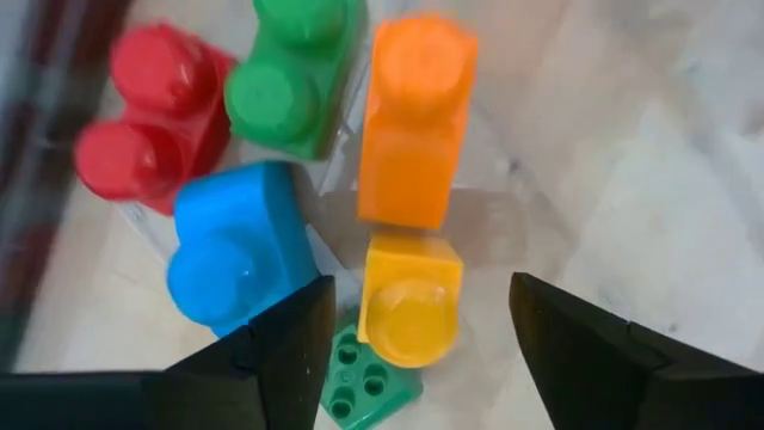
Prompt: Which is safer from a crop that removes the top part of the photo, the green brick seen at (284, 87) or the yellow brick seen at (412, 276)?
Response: the yellow brick

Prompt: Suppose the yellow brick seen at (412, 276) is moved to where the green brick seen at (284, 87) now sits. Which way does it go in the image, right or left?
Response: left

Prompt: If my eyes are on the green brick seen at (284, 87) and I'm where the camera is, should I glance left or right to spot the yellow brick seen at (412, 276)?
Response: right

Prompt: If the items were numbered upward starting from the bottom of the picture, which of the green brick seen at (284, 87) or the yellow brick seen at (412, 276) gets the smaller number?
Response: the yellow brick

